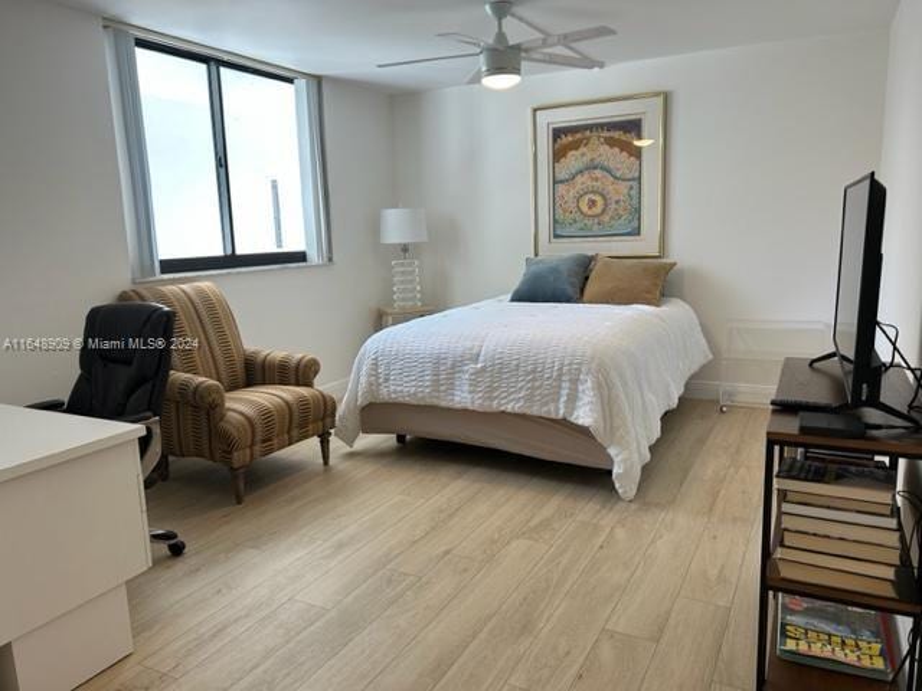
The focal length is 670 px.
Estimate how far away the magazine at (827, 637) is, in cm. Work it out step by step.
Edge pixels: (777, 624), (892, 649)
Physical size ~ 29.9 cm
Size in the image = sqrt((892 - 777)**2 + (649 - 624)**2) = 118 px
Depth = focal length * physical size / size in the image = 670 * 29.9 / 118 = 169.8 cm
